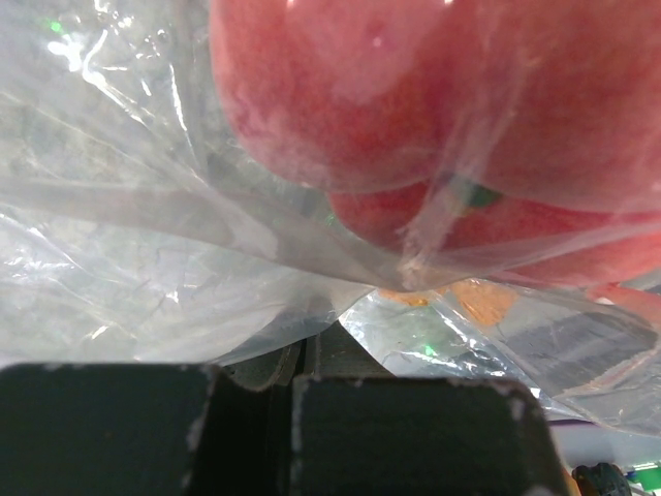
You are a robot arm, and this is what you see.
The depth at the spot at pixel 70,234 is 156 mm.
In camera coordinates, the spot at pixel 119,51 has a depth of 98 mm.
The estimated depth of the spot at pixel 53,212 from the camera is 143 mm.
Of the spot at pixel 119,121 and the spot at pixel 175,300, the one sitting further away is the spot at pixel 175,300.
The actual distance between the spot at pixel 70,234 and the spot at pixel 146,145 is close to 63 mm.
Seen from the camera, the spot at pixel 632,459 lies at a depth of 515 mm.
The depth at the spot at pixel 146,145 is 121 mm.
Taking depth into account, the spot at pixel 53,212 and the spot at pixel 175,300 are 73 mm apart.
